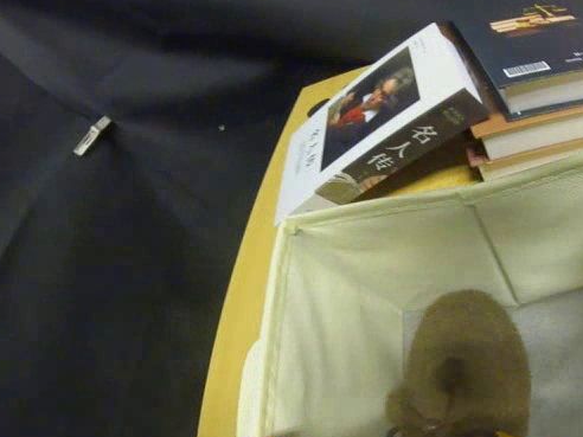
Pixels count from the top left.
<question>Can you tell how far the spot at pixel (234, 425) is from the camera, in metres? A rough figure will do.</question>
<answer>Roughly 0.39 m.</answer>
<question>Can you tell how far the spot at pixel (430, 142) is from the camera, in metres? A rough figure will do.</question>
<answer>Roughly 0.32 m.</answer>
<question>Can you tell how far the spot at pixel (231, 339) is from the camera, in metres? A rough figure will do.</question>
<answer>Roughly 0.48 m.</answer>
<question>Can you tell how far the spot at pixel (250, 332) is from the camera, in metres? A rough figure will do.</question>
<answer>Roughly 0.45 m.</answer>
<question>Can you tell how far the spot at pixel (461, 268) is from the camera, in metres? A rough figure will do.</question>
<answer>Roughly 0.22 m.</answer>
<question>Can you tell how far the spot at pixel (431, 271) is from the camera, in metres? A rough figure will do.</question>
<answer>Roughly 0.23 m.</answer>
